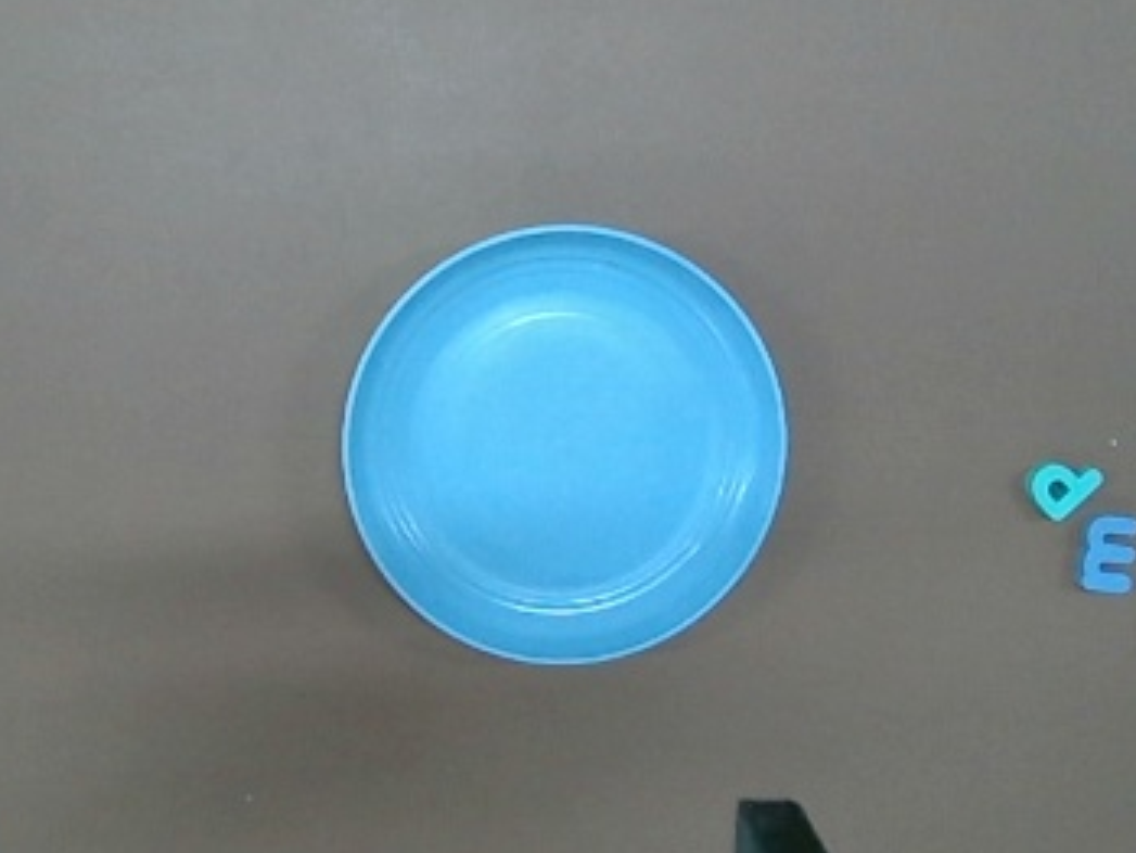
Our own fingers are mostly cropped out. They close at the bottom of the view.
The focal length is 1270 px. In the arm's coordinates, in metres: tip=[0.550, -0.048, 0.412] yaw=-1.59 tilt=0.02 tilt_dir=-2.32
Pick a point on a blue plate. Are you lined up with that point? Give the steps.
Blue plate: at (561, 428)
Spot straight below the gripper: (410, 398)
Offset right in the picture: about 0.069 m
Offset up in the picture: about -0.016 m
Picture right, in the arm's axes = (cos(yaw), sin(yaw)) = (cos(-1.59), sin(-1.59)) = (-0.019, -1.000)
Picture up, in the arm's axes = (-sin(yaw), cos(yaw)) = (1.000, -0.019)
Move = offset right * picture right + offset up * picture up = 0.069 * (-0.019, -1.000) + (-0.016) * (1.000, -0.019) = (-0.017, -0.069) m
Goal = tip + move = (0.550, -0.048) + (-0.017, -0.069) = (0.533, -0.117) m
Length of the move = sqrt((-0.017)^2 + (-0.069)^2) = 0.071 m
Lined up (within 0.02 m)? 0.071 >= 0.02, so no
